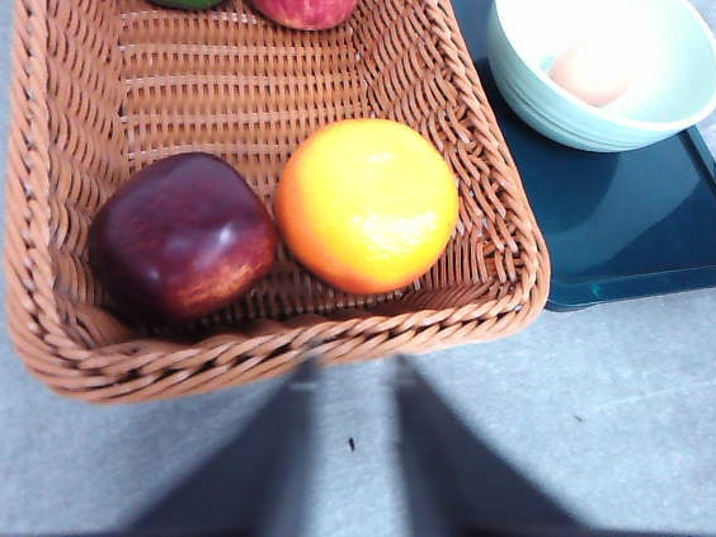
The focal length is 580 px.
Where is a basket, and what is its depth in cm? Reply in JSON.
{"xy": [65, 180], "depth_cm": 21.3}
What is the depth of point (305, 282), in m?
0.263
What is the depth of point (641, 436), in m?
0.281
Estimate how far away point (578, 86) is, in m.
0.363
